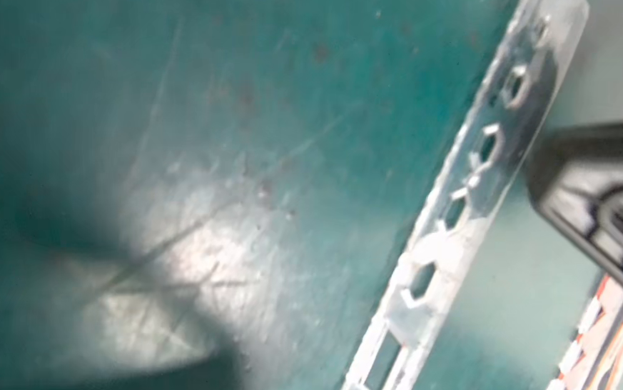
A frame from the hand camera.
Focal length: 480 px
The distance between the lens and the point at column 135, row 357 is 79 millimeters.
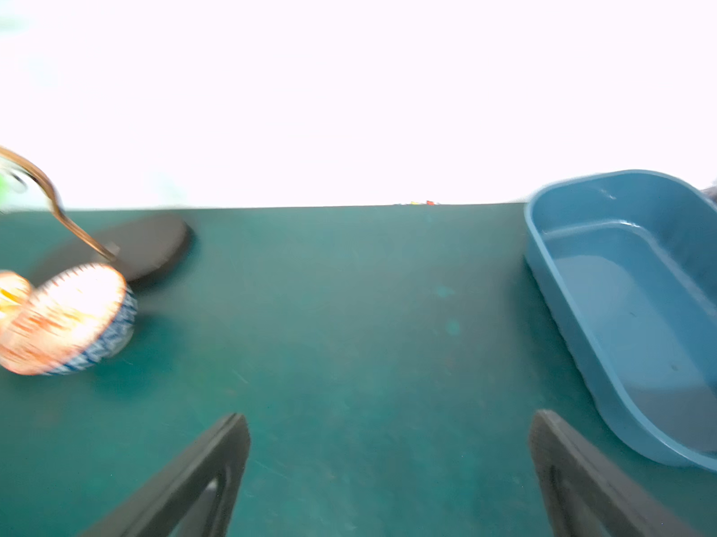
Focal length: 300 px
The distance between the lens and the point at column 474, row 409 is 272 millimeters.
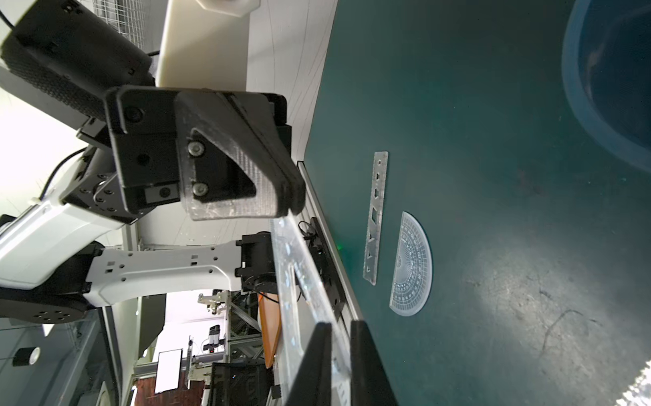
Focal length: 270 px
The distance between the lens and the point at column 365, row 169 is 372 millimeters.
